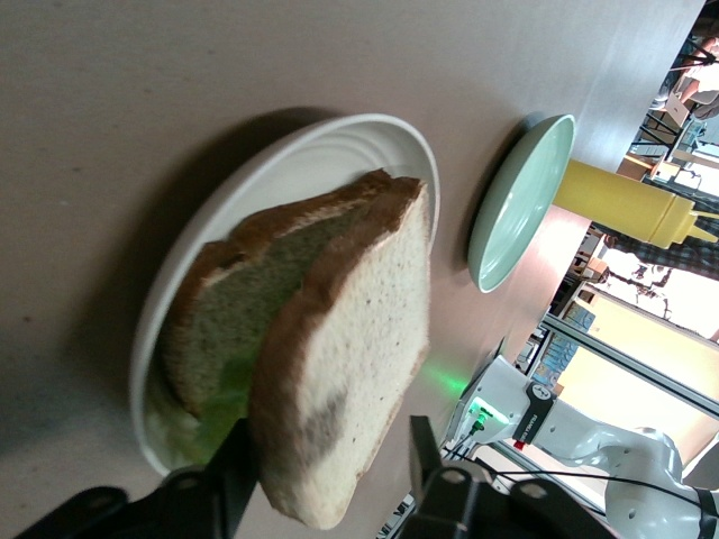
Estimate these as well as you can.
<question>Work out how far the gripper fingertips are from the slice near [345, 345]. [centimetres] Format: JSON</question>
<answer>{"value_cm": 3.8}</answer>
